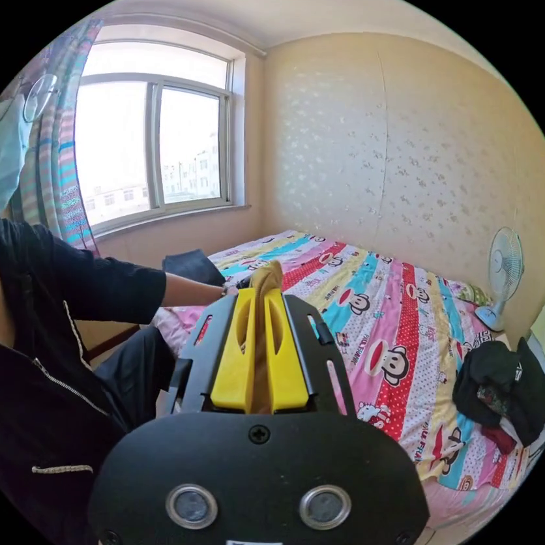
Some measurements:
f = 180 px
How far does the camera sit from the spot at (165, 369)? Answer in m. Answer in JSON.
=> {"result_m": 0.53}
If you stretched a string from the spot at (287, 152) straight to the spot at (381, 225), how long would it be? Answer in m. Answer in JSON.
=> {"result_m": 1.17}
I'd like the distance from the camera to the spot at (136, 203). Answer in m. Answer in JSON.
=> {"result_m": 1.21}
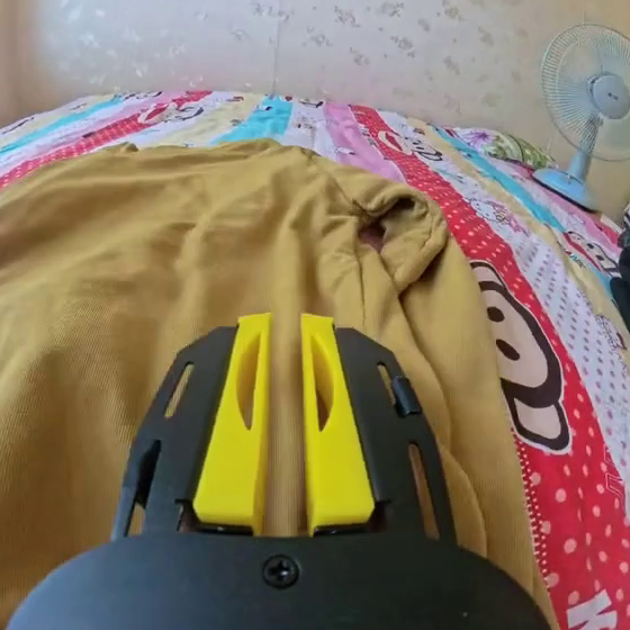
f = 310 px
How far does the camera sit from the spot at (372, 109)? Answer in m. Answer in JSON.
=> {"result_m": 1.12}
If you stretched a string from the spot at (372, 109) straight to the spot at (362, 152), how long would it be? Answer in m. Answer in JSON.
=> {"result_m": 0.72}
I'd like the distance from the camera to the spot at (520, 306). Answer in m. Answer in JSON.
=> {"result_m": 0.27}
